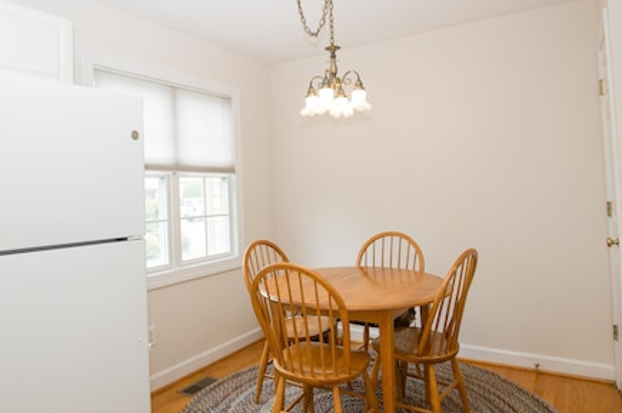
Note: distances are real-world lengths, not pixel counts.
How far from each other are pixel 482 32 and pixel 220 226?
248 cm

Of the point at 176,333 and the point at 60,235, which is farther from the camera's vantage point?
the point at 176,333

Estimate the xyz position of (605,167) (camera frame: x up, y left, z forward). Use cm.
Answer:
(24, -184, 278)

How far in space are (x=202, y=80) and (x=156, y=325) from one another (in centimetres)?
182

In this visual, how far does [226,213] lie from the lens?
3.62 meters

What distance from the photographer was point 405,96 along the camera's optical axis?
342 cm

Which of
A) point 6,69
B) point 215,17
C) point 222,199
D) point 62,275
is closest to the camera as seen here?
point 62,275

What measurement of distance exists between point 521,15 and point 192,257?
2.92 metres

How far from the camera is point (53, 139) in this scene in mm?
1430

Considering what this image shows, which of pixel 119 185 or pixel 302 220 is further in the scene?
pixel 302 220

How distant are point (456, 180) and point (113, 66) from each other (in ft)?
8.15

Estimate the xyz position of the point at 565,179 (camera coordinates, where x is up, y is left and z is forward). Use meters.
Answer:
(0.18, -1.68, 2.93)

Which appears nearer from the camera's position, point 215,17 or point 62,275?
point 62,275

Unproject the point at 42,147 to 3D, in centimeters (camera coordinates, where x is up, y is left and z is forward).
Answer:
(19, 89, 140)

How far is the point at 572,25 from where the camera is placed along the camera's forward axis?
286 cm

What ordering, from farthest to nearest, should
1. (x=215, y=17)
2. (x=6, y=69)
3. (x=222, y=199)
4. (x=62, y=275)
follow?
(x=222, y=199) > (x=215, y=17) > (x=6, y=69) > (x=62, y=275)

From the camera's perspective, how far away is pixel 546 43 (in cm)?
294

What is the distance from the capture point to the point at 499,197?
3.12m

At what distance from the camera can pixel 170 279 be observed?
9.82 feet

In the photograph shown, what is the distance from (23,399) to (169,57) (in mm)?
2385

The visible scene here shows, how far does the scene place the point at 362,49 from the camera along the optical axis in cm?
358

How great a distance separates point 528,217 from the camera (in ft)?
9.98

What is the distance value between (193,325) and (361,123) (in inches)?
81.3
